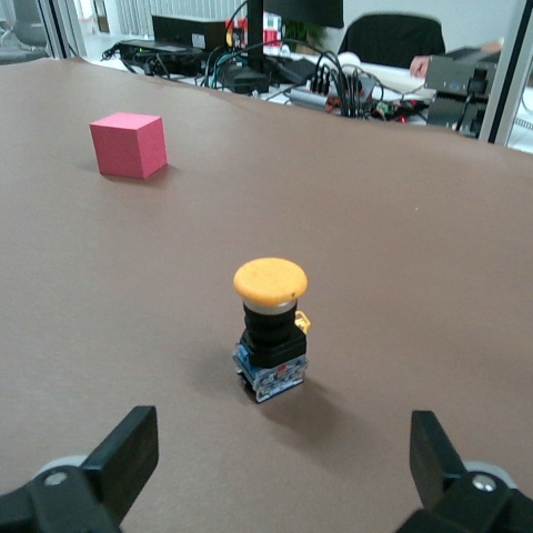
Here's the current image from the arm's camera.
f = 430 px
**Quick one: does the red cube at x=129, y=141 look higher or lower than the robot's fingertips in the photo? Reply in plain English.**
In the photo, the red cube at x=129, y=141 appears higher than the robot's fingertips.

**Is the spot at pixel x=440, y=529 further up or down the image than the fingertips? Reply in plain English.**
In the image, the spot at pixel x=440, y=529 appears further down.

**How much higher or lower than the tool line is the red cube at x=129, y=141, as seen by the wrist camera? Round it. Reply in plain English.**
Offset is 0.18 meters up.

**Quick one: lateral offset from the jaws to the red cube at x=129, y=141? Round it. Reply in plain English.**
0.20 meters to the left.

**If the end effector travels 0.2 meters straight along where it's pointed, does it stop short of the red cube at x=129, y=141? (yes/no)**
Yes

